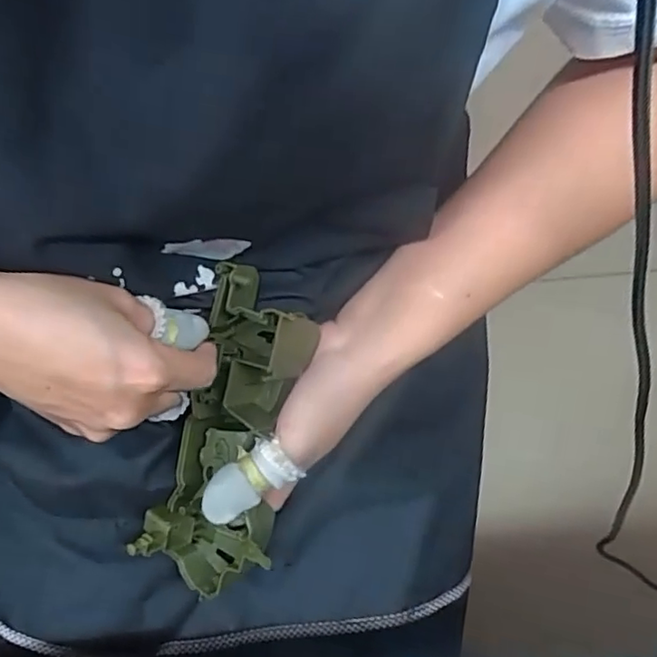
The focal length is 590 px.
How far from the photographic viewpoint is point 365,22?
0.706ft

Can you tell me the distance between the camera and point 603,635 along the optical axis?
0.84m

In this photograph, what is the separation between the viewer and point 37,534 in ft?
1.12

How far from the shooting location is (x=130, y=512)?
34.2 centimetres

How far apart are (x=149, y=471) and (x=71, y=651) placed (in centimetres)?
13.9

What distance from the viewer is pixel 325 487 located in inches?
13.86

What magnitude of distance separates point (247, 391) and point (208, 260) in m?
0.07

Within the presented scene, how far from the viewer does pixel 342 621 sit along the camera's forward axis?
0.35 metres

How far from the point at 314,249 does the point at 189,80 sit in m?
0.12

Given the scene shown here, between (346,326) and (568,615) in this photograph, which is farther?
(568,615)

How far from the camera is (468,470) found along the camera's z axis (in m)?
0.41

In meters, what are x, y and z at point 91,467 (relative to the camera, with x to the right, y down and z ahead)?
(-0.143, 0.084, 0.327)

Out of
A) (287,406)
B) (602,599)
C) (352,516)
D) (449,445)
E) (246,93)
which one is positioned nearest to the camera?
(246,93)

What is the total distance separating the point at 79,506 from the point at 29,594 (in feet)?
0.24

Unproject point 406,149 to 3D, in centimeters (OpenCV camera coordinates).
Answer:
(2.8, -6.7, 26.3)

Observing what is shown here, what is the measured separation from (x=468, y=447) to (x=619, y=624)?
2.036 ft

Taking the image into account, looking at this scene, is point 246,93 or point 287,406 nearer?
point 246,93

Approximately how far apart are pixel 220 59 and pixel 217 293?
0.12m

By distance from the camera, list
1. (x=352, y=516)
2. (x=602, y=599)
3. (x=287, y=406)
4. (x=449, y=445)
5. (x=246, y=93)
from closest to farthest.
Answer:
(x=246, y=93), (x=287, y=406), (x=352, y=516), (x=449, y=445), (x=602, y=599)

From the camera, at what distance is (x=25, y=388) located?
0.23 meters

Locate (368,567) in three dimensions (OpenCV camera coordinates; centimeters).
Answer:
(2.4, 15.1, 35.5)

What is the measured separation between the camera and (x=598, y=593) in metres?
0.88
